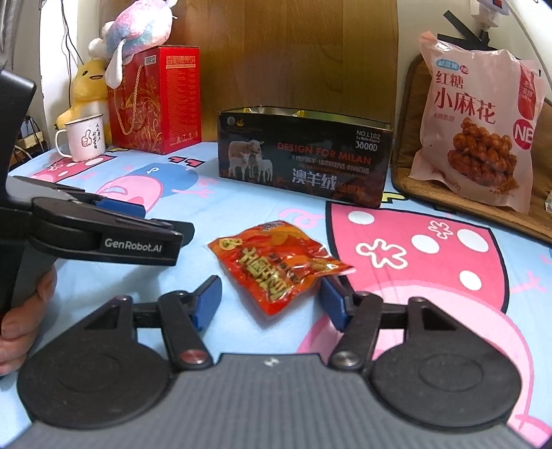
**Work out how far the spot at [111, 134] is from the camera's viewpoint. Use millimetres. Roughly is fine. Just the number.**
483

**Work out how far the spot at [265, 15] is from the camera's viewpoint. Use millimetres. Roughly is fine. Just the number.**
338

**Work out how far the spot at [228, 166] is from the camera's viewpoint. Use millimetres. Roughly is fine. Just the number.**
306

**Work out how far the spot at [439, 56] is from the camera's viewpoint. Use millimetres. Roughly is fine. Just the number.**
249

